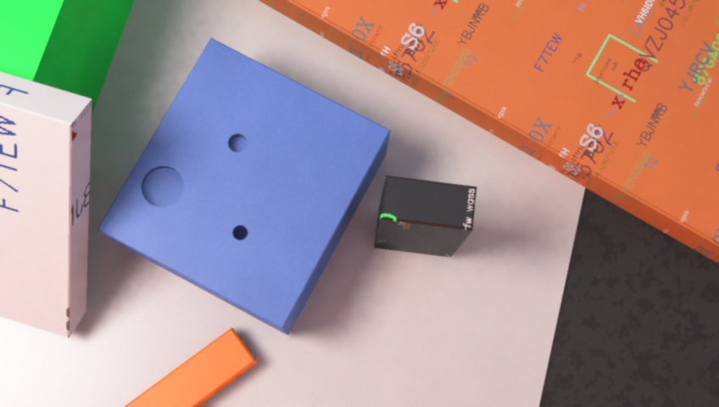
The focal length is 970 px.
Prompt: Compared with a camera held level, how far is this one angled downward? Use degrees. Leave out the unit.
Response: 79

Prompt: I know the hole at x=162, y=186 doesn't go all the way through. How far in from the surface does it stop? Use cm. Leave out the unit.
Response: 0.3

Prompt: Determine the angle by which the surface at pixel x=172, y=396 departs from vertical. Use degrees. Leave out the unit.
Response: 90

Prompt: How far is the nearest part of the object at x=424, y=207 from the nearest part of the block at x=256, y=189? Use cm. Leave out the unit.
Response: 0.8

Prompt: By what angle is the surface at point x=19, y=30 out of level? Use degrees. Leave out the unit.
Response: 0

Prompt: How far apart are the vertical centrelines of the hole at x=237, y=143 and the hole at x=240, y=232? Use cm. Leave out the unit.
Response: 3.3

